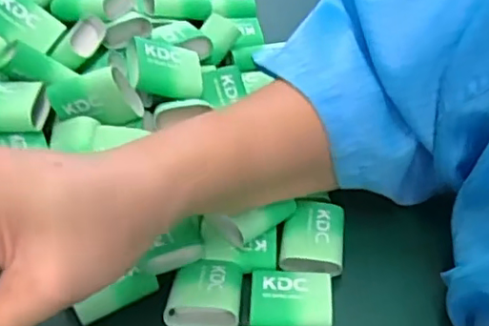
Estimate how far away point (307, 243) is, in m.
0.326
